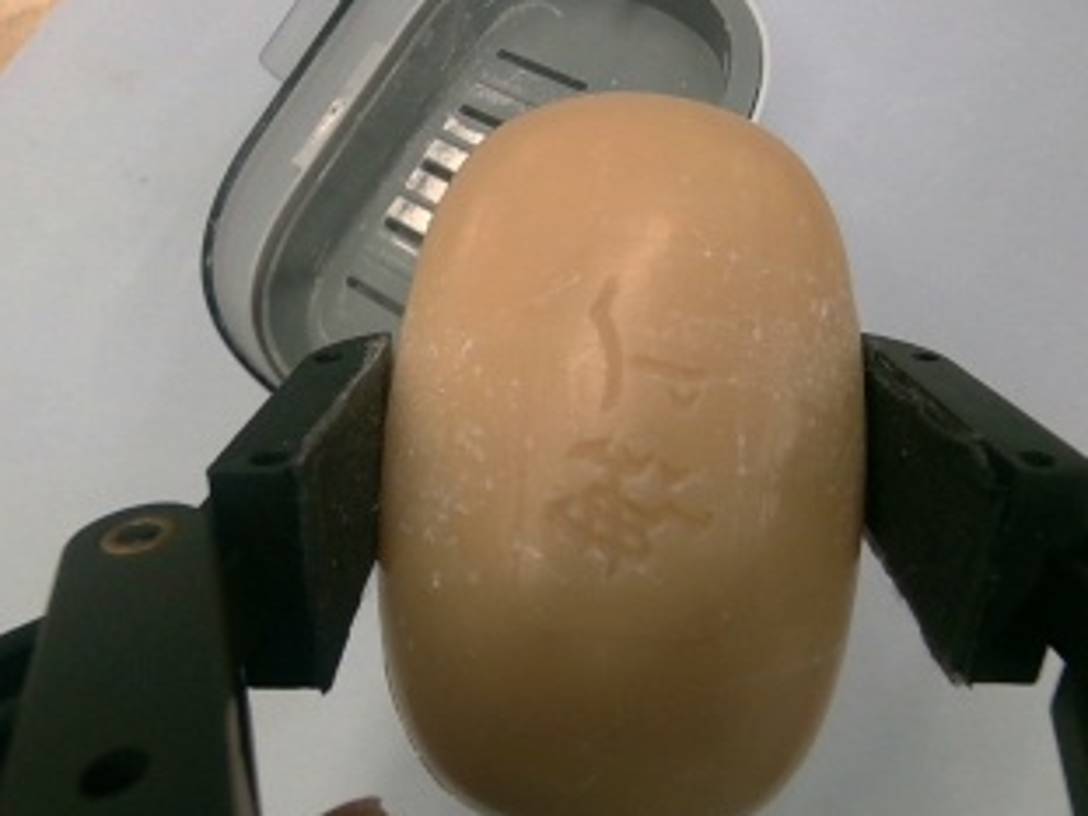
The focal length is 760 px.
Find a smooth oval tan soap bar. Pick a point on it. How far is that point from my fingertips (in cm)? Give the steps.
Where the fingertips would meet: pixel (604, 373), depth ≈ 10.8 cm
Smooth oval tan soap bar: pixel (617, 541), depth ≈ 7.5 cm
Ahead = object depth - fingertip depth = 7.5 - 10.8 = -3.3 cm
Right of the fingertips ≈ 0.0 cm
Down from the fingertips ≈ 1.8 cm
Distance = √(ahead² + right² + down²) = √((-3.3)² + 0.0² + 1.8²) = 3.8 cm
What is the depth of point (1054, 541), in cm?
7.1
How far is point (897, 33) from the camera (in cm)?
20.7
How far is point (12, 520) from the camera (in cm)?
20.4
